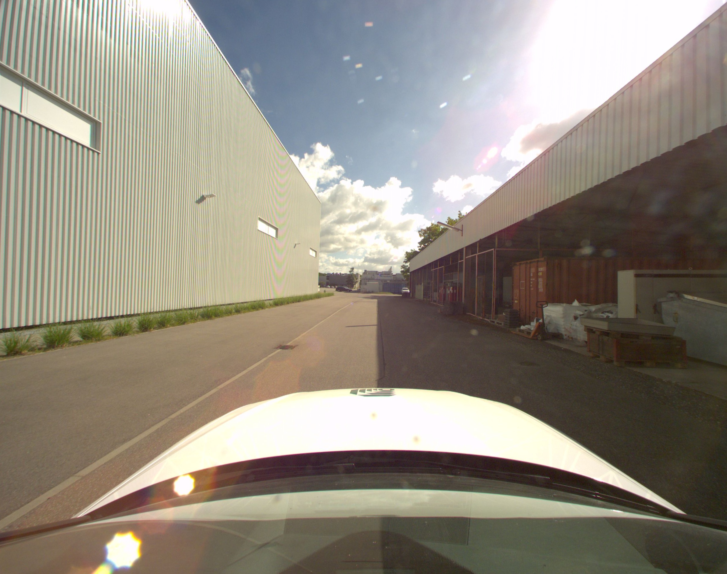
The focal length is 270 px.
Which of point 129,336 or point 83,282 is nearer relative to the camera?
point 129,336

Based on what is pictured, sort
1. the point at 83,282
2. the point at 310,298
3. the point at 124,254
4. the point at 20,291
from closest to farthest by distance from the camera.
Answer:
the point at 20,291
the point at 83,282
the point at 124,254
the point at 310,298

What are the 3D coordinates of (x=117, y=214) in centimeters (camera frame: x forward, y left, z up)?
(965, 892, 249)

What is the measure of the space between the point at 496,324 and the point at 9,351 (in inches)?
532

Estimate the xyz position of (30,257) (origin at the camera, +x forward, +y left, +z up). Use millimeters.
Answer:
(7302, 9077, 726)

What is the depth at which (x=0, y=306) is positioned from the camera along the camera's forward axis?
6751mm

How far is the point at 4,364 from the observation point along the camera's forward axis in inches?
187

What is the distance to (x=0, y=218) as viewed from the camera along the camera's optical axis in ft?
22.0

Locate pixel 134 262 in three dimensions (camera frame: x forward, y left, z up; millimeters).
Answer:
(10394, 8947, 851)

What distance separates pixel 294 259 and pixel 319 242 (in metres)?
12.9

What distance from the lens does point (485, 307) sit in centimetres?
1272

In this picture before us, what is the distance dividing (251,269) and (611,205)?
21010mm

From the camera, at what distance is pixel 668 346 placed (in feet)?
17.2

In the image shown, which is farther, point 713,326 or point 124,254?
point 124,254

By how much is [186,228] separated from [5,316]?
23.8 feet

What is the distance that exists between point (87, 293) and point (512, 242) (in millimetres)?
24129

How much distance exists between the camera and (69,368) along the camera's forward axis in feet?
15.6

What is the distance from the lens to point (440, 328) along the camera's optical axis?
1008 centimetres

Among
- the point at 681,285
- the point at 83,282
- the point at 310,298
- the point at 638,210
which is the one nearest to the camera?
the point at 681,285

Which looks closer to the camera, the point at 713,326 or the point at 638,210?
the point at 713,326

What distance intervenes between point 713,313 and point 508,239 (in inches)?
594

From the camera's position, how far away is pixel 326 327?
10792 millimetres

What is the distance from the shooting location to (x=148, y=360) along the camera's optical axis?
549 cm
